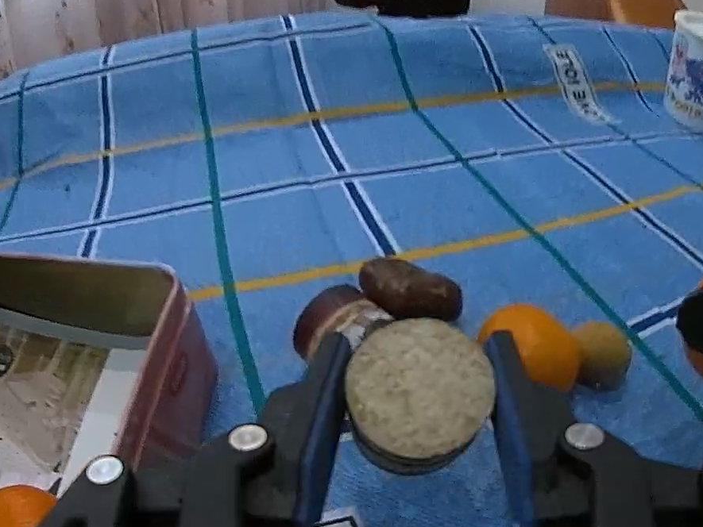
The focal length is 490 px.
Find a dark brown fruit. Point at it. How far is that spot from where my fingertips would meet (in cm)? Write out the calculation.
Where the fingertips would meet: pixel (416, 349), depth ≈ 13.1 cm
Dark brown fruit: pixel (406, 290), depth ≈ 18.2 cm
Ahead = object depth − fingertip depth = 18.2 − 13.1 = 5.1 cm
Right of the fingertips ≈ -0.4 cm
Down from the fingertips ≈ -0.9 cm
Straight-line distance = √(ahead² + right² + down²) = √(5.1² + (-0.4)² + (-0.9)²) = 5.2 cm
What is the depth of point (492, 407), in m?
0.10
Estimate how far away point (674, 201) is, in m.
0.28
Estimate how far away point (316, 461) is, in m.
0.08
